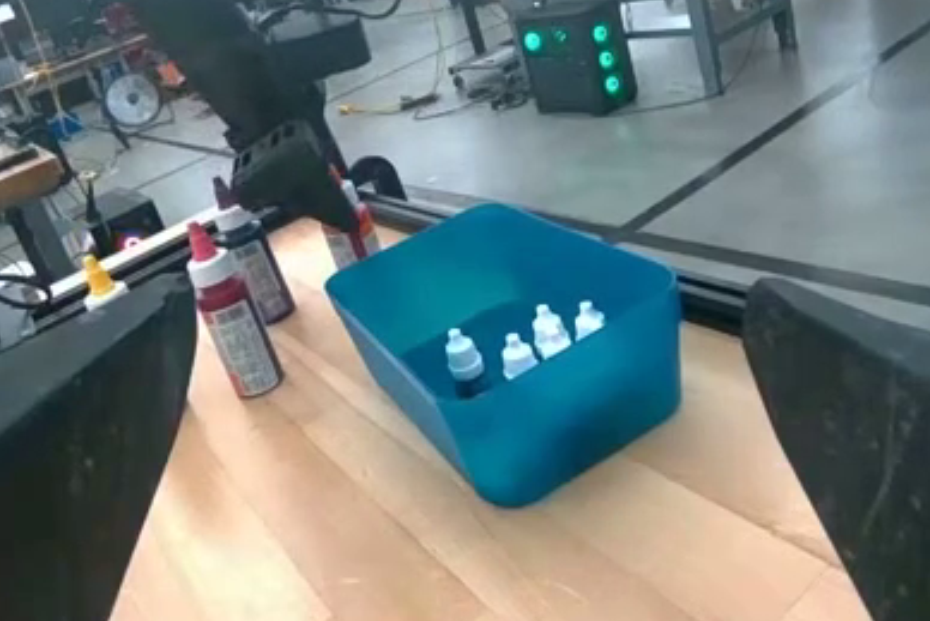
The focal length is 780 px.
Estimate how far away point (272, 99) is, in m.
0.48
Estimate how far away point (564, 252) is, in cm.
42.9
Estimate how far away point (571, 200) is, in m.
2.55
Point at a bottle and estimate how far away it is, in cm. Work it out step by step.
Position in the image: (240, 336)
Edges: (189, 227), (265, 392)
Size in the image = sqrt((265 - 189)^2 + (392 - 227)^2) = 182 px
True size: about 11.6 cm
Depth = focal length * true size / size in the image = 780 * 11.6 / 182 = 49.7 cm
